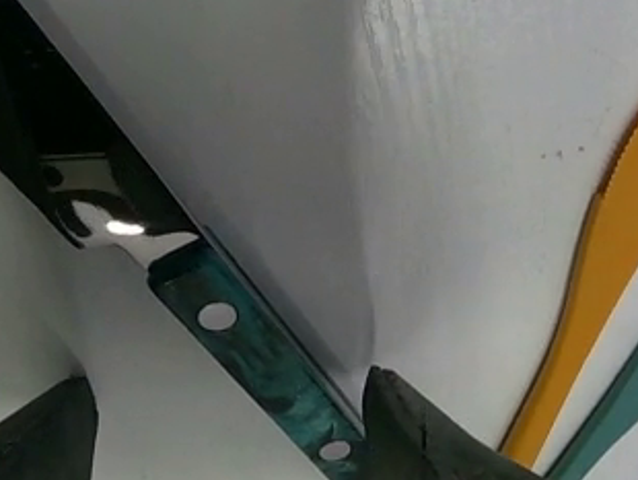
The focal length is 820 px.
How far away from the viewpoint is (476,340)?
15.7cm

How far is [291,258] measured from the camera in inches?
5.27

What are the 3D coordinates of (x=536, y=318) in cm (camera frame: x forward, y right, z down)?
(15.6, 4.1, 1.5)

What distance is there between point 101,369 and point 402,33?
0.078 meters

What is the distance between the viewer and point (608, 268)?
0.148 m

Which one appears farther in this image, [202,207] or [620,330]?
[620,330]

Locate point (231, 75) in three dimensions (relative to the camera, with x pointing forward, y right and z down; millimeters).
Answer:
(109, -12, -22)

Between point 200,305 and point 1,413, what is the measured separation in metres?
0.047

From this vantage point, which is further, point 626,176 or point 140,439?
point 140,439

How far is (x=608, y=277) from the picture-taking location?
0.149 metres

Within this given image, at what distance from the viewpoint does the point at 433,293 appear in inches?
5.73

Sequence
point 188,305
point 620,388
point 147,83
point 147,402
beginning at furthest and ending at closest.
point 620,388
point 147,402
point 188,305
point 147,83

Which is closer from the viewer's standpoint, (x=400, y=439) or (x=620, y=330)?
(x=400, y=439)

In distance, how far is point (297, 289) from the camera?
139 mm

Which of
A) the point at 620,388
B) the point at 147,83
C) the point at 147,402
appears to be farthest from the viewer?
the point at 620,388

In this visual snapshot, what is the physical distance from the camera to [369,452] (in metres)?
0.152

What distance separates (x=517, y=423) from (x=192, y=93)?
105mm

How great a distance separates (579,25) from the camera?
11.5 centimetres

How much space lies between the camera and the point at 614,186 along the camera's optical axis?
0.441 feet

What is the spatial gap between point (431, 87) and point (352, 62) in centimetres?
1.2

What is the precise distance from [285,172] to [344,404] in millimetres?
56

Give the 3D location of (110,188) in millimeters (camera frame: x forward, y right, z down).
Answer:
(116, -30, -7)

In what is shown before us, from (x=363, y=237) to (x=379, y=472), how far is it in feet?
0.125
